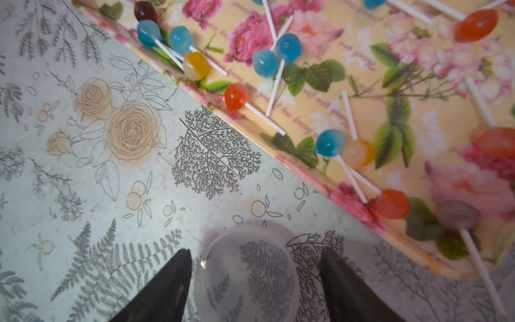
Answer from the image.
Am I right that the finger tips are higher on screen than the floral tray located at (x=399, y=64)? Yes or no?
no
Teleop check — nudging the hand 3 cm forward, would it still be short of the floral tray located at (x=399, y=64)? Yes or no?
yes
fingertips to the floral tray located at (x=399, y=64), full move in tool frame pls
8.4 cm right / 8.7 cm up / 5.5 cm forward
